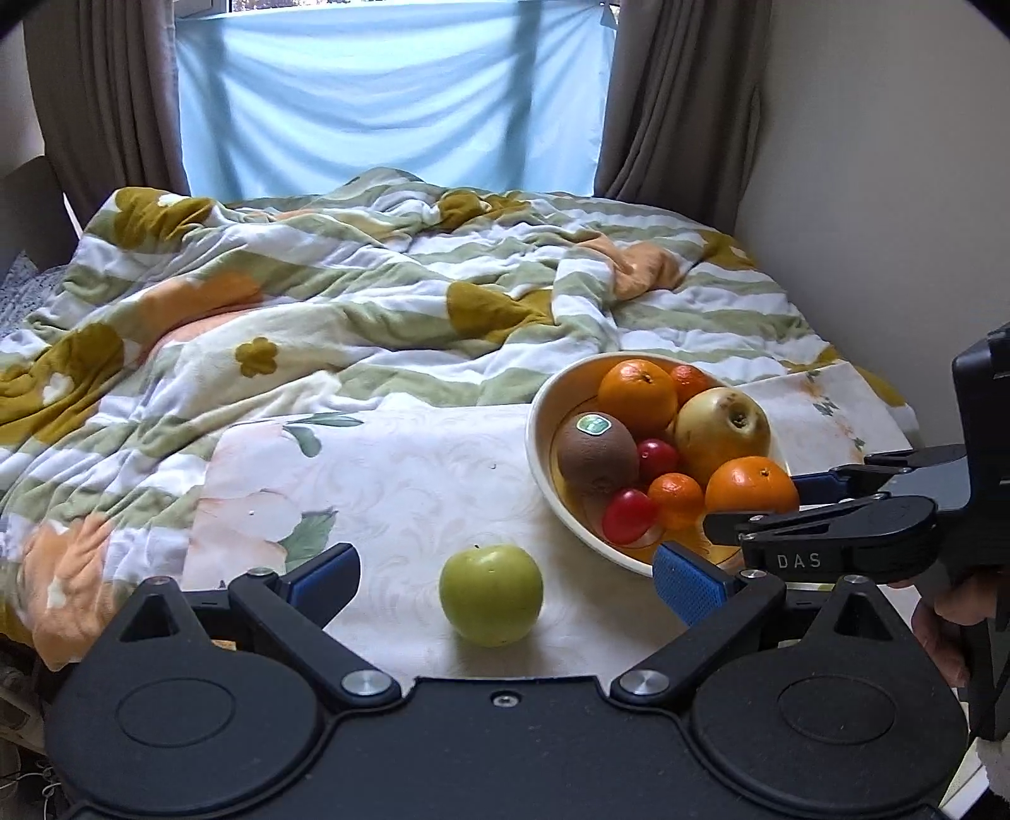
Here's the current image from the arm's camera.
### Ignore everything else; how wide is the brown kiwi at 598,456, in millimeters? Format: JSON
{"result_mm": 50}

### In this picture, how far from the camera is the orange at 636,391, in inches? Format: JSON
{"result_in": 12.3}

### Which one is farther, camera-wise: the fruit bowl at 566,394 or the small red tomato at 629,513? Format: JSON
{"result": "fruit bowl"}

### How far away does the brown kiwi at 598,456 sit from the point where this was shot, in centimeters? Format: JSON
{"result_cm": 27.9}

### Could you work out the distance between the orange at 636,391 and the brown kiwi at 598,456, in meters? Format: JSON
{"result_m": 0.065}

